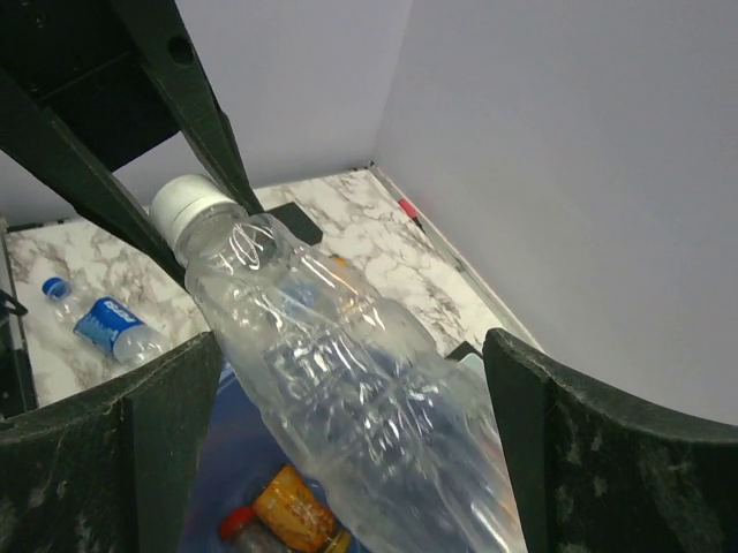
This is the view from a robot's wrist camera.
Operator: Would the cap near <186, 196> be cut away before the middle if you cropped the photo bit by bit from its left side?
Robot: yes
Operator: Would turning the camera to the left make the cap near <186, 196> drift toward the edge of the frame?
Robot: no
